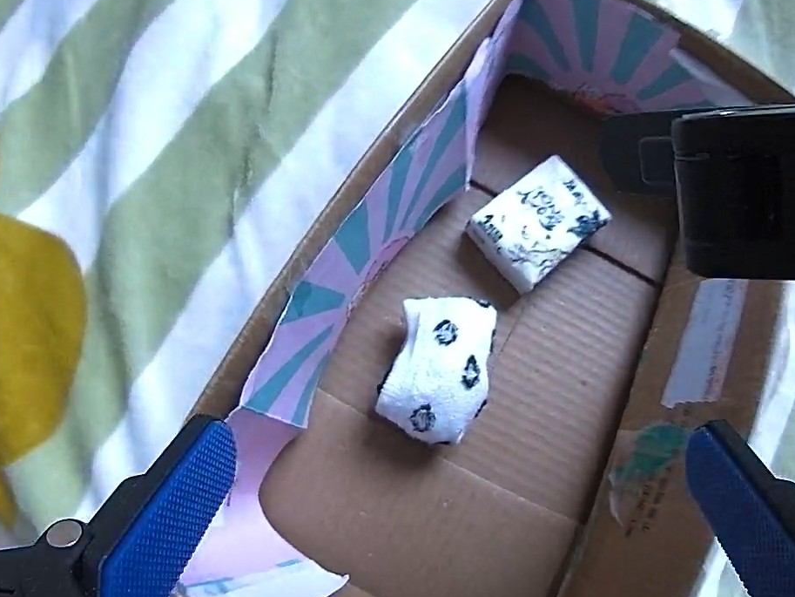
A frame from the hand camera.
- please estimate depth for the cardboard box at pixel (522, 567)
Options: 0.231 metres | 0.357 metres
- 0.231 metres
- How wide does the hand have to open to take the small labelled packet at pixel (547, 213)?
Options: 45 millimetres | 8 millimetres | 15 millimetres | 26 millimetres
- 45 millimetres
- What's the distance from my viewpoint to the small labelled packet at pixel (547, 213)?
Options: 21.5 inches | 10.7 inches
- 10.7 inches
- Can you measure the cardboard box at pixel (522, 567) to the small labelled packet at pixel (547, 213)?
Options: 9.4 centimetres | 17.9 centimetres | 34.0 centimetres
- 17.9 centimetres
